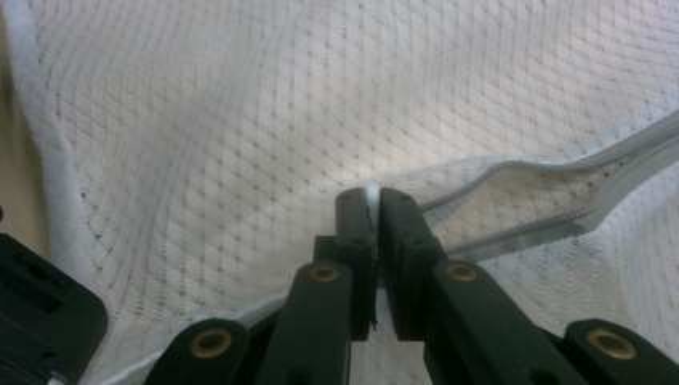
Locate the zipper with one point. 554,223
